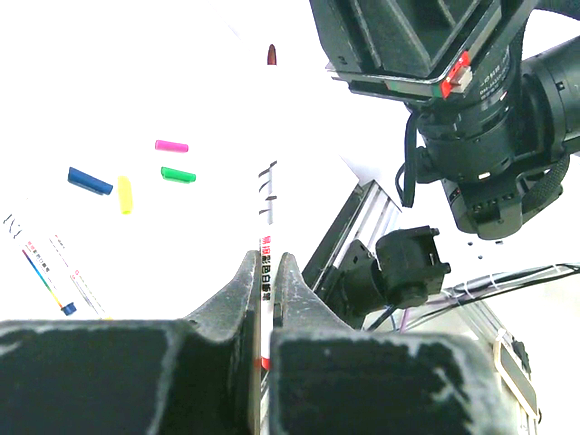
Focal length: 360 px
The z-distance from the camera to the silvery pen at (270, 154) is 12.4cm.
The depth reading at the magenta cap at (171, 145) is 42.1cm.
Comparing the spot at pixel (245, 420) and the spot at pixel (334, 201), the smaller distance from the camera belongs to the spot at pixel (245, 420).
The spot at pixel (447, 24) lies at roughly 14.0cm from the camera.
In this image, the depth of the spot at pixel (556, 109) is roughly 20.0cm.
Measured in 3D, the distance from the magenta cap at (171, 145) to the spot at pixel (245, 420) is 39.4cm.
